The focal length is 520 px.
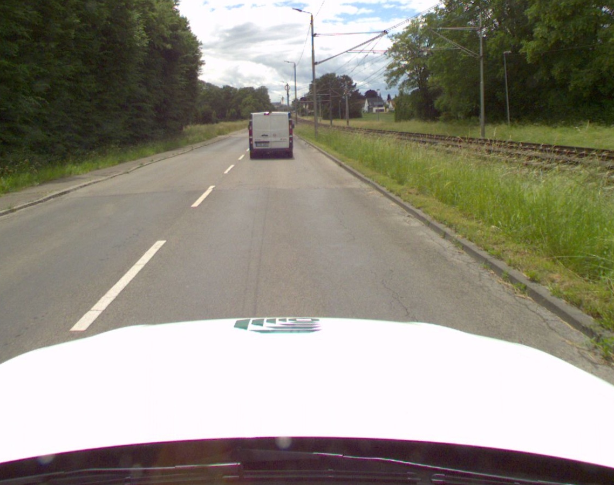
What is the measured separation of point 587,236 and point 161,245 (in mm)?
4587

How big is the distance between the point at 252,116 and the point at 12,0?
954 cm

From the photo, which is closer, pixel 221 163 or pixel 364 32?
pixel 221 163

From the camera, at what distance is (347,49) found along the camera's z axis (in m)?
34.6

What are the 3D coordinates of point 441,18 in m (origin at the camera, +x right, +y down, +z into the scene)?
(12.73, -20.71, 47.12)

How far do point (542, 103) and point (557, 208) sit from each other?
40.6m

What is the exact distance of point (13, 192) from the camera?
40.0 ft

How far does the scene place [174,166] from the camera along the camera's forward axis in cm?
1850

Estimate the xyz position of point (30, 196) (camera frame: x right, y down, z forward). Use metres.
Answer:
(-6.26, -0.99, 11.51)

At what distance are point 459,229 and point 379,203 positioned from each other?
9.30 ft

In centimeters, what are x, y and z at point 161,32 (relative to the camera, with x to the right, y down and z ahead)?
(-953, -1332, 3156)

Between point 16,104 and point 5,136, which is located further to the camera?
point 16,104

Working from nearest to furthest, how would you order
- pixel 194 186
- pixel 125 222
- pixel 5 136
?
pixel 125 222 < pixel 194 186 < pixel 5 136

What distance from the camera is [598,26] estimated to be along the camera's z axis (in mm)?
30835

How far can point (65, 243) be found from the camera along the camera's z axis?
271 inches

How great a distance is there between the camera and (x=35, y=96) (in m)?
19.2

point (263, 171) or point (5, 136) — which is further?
point (5, 136)

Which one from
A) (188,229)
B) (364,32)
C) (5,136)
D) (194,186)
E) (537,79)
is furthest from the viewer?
(537,79)

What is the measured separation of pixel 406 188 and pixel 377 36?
25.9m

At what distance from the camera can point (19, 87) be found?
17516 millimetres

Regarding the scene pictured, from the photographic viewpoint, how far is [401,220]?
8.15 metres

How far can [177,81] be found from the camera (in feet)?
132

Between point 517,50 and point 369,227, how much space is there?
37863 millimetres
